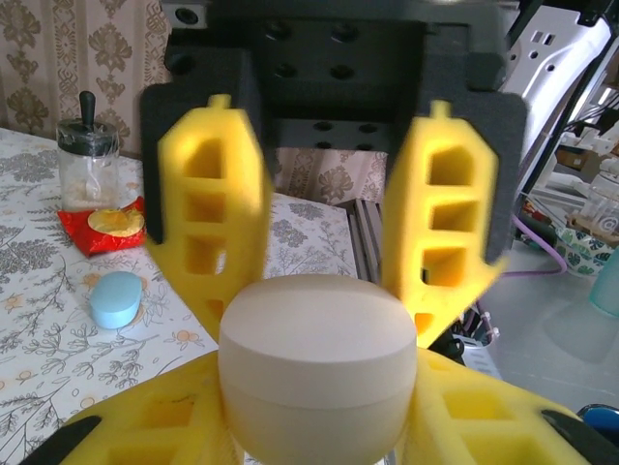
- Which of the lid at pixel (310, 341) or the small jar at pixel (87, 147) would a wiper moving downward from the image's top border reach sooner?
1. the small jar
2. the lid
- 1
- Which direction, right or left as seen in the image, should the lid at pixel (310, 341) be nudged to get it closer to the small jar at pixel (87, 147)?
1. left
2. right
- 1
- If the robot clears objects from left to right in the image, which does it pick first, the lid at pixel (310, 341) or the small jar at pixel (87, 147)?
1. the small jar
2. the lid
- 1
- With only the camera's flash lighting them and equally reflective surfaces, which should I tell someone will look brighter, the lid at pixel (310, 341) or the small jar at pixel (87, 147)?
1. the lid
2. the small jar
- 1
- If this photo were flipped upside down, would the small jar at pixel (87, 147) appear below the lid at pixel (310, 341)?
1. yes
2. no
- 1
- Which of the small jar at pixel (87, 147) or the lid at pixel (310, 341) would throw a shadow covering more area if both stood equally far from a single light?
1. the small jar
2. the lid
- 1
